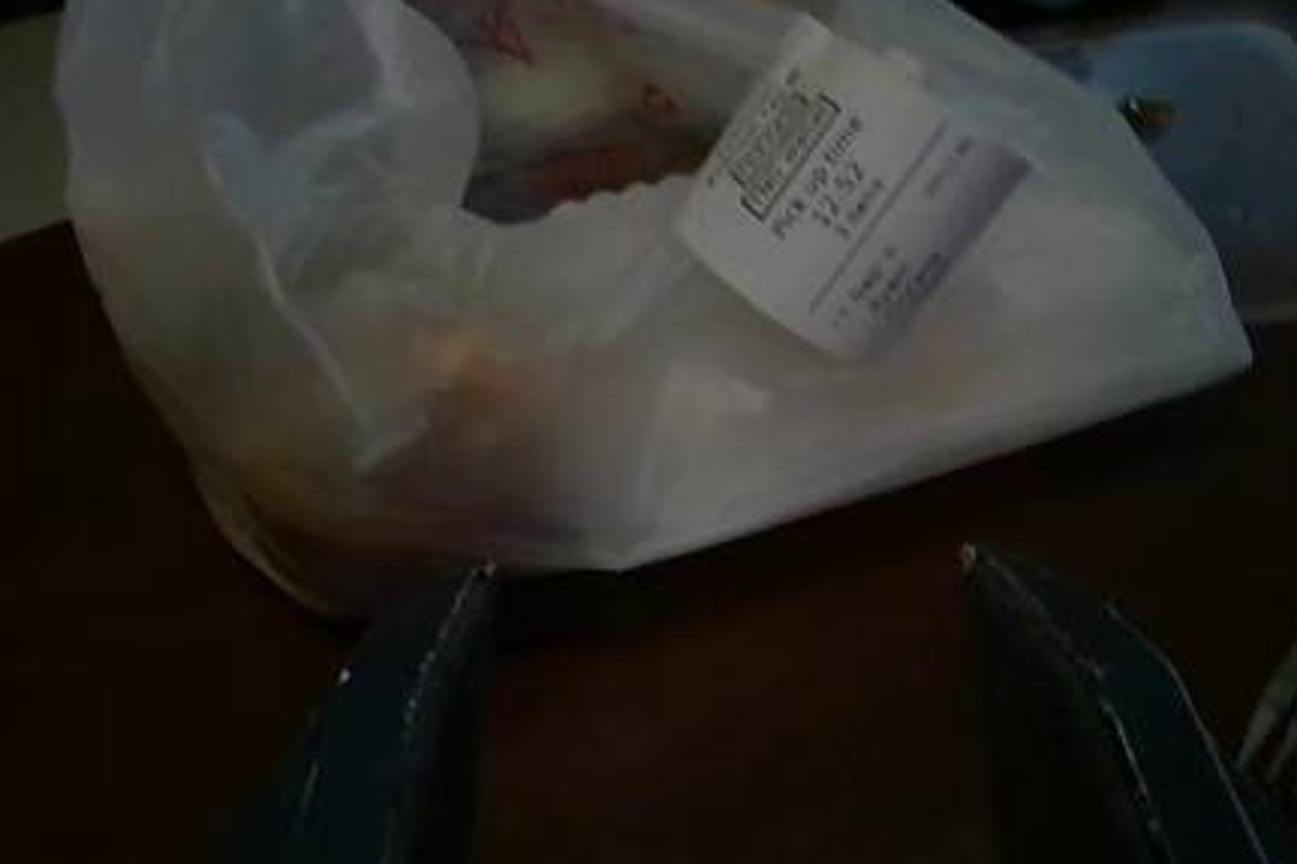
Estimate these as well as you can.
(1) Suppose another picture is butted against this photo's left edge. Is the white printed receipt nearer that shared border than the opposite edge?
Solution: No.
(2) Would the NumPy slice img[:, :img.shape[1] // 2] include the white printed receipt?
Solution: No.
